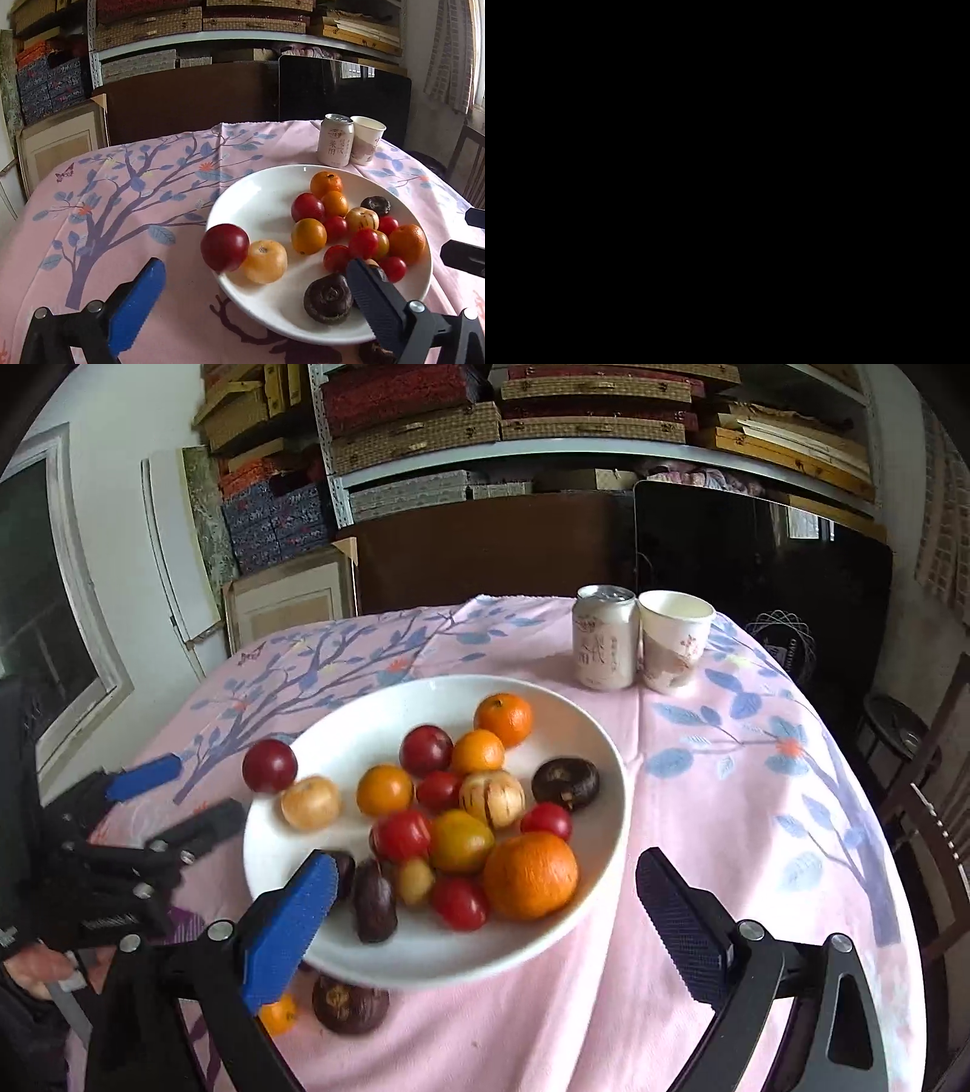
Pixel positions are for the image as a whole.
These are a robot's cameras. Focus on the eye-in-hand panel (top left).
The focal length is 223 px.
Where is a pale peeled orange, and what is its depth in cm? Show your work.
Position in the image: (264, 261)
Opposite edges: (255, 284), (275, 241)
Apparent size = √((275 − 255)² + (284 − 241)²) = 47 px
True size ≈ 4.2 cm
Depth = focal length × true size ÷ apparent size = 223 × 4.2 ÷ 47 = 19.9 cm
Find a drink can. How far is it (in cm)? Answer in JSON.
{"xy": [335, 139], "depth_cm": 36.4}
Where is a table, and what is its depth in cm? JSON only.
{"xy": [113, 213], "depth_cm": 27.8}
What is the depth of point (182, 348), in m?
0.149
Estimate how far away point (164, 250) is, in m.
0.231
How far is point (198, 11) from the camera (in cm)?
73.5
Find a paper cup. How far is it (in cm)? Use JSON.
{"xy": [367, 139], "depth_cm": 36.7}
